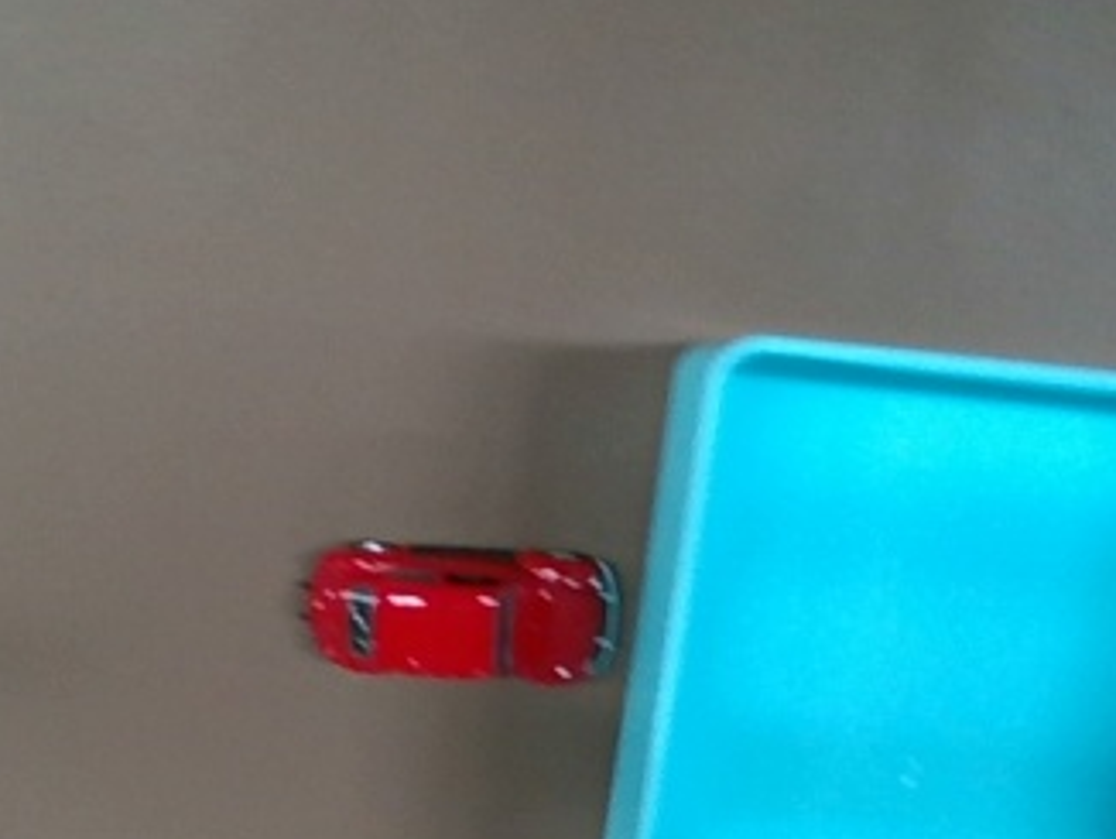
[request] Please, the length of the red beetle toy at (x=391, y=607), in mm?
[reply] Looks like 102 mm.
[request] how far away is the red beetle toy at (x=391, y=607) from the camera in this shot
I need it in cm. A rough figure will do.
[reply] Its depth is about 43 cm.
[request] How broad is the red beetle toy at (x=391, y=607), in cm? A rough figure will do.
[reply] The red beetle toy at (x=391, y=607): about 4 cm.
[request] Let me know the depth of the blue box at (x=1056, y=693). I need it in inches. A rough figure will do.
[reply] I'd estimate 19 in.
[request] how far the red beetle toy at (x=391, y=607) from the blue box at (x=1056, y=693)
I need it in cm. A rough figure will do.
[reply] Somewhere around 25 cm.
